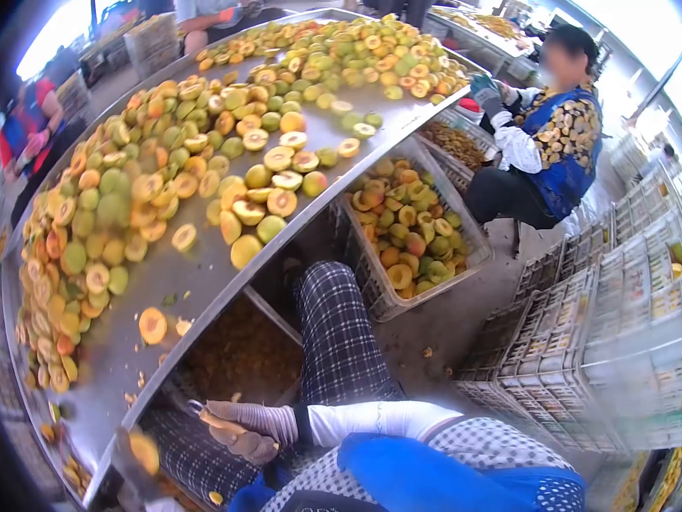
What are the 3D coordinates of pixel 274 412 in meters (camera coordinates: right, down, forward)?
(-0.097, 0.212, 0.305)

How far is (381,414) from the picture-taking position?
31.5 cm

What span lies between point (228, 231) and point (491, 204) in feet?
2.323

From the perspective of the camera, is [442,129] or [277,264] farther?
[442,129]

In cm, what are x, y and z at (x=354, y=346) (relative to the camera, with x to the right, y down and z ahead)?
(2.0, 14.8, 41.2)

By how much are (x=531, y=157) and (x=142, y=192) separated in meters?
1.007

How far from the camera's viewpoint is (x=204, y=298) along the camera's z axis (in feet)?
1.509

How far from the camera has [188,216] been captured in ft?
1.738

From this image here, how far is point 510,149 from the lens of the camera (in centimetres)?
64.4

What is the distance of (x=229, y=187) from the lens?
1.602 feet

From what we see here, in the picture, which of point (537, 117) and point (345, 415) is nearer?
point (345, 415)

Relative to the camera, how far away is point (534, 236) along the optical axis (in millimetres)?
1060

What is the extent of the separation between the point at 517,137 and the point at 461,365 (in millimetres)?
786

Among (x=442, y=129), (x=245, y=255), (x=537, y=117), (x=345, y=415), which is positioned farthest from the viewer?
(x=442, y=129)

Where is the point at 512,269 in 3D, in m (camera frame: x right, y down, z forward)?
(0.761, 0.056, 0.984)

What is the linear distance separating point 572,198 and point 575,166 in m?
0.157

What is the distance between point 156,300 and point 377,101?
90.2 centimetres

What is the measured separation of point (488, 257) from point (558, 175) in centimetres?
39.2

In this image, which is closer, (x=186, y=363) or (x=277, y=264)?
(x=186, y=363)

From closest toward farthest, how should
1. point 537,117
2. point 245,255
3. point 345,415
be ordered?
1. point 345,415
2. point 245,255
3. point 537,117

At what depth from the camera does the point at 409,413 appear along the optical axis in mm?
308

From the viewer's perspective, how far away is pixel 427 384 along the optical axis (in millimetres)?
766

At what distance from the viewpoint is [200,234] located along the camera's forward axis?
0.507 metres
